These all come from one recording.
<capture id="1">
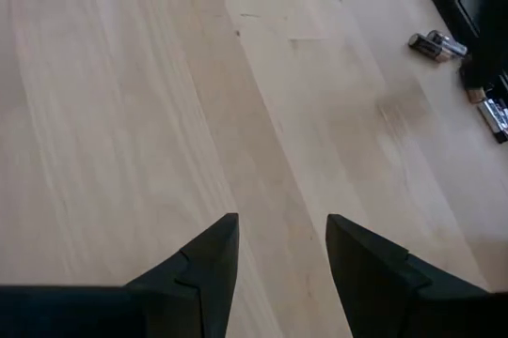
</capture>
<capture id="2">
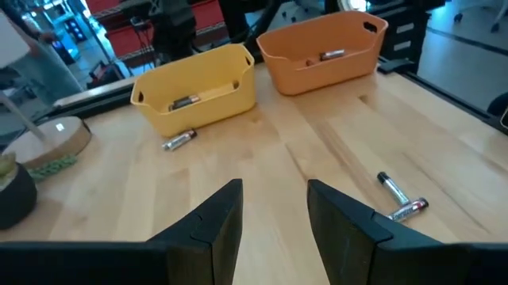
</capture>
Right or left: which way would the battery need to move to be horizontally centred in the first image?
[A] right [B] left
[B]
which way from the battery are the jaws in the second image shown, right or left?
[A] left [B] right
[A]
